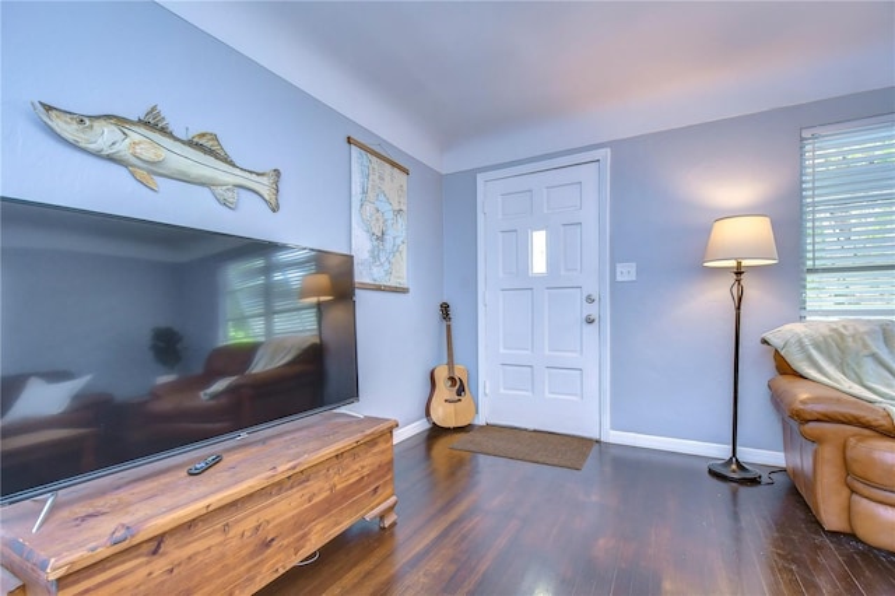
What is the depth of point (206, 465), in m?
1.277
